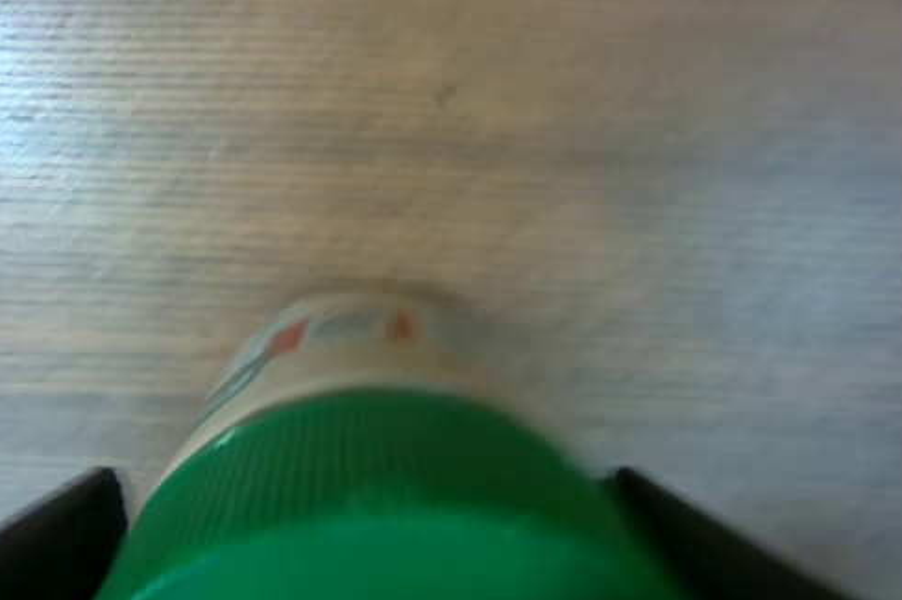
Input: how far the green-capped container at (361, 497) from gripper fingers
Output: approximately 4.5 cm
